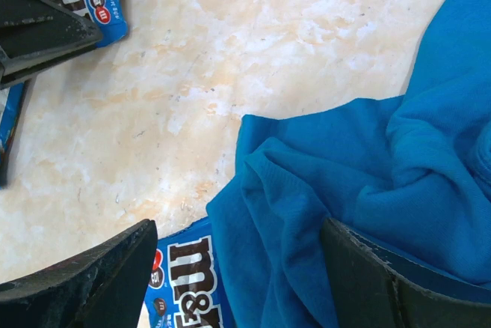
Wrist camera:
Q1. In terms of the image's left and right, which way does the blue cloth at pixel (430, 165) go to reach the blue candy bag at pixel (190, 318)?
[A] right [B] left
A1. B

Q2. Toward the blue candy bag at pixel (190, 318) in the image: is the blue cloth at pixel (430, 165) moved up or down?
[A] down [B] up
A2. A

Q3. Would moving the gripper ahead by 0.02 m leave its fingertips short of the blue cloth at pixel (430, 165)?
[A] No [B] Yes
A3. A

